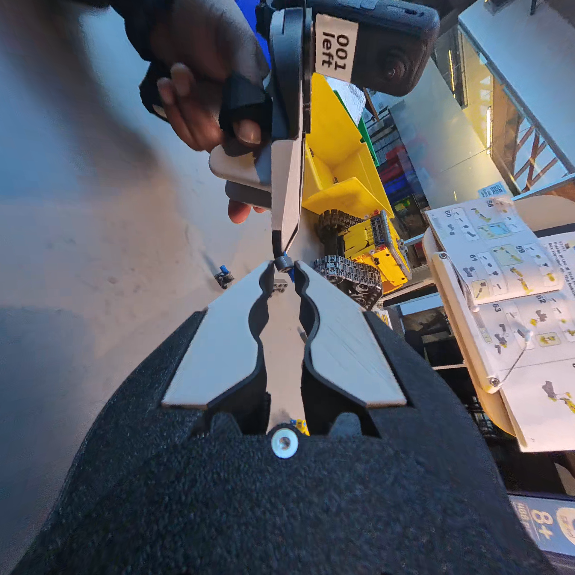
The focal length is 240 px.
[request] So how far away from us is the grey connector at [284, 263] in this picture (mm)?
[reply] Around 149 mm.
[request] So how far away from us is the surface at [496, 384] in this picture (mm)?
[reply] Around 319 mm.
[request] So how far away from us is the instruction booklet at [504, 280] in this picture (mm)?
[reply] Around 351 mm.
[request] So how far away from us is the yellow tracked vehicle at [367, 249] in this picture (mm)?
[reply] Around 359 mm.
